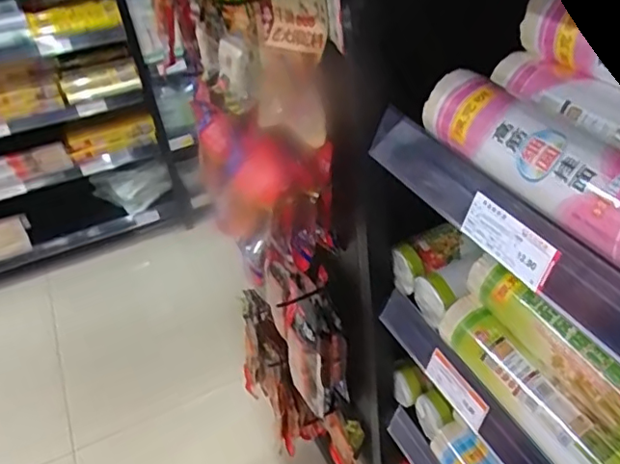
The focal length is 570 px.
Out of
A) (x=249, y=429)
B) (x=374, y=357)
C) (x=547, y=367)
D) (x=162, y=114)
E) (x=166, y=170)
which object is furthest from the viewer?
(x=166, y=170)

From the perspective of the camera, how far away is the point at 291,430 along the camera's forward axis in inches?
46.59

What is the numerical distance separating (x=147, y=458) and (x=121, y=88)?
3.781 feet

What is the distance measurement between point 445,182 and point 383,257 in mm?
124

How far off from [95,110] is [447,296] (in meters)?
1.454

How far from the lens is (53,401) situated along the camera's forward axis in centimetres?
165.6

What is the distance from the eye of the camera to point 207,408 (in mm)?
1755

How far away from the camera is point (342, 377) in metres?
0.996

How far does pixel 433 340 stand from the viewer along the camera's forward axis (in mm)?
661

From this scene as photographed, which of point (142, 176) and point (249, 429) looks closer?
point (249, 429)

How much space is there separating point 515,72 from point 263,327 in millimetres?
834

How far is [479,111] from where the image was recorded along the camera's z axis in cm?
46.0

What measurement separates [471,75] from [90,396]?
150.4cm

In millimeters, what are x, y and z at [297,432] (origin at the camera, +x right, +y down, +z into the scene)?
(-25, 415, 1183)

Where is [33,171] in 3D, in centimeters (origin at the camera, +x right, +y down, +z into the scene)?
(-85.5, -18.7, 182.8)

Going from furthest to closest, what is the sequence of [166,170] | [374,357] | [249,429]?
[166,170] → [249,429] → [374,357]

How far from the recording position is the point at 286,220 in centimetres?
71.9

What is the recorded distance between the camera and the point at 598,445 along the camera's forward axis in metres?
0.478

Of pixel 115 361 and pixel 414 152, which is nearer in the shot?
pixel 414 152

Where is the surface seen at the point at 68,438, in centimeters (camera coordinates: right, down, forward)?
(-66.1, 56.9, 161.6)

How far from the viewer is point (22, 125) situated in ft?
5.469

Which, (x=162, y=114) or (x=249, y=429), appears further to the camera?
(x=162, y=114)

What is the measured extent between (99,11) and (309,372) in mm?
1267
